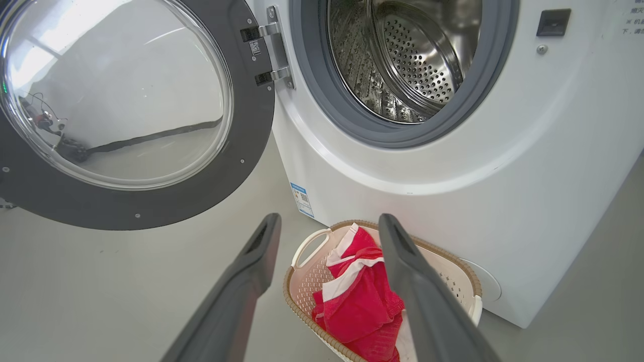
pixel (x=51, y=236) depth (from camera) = 95.9 cm
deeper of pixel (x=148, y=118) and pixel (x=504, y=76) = pixel (x=148, y=118)
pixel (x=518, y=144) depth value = 27.4 cm
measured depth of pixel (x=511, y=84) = 25.8 cm
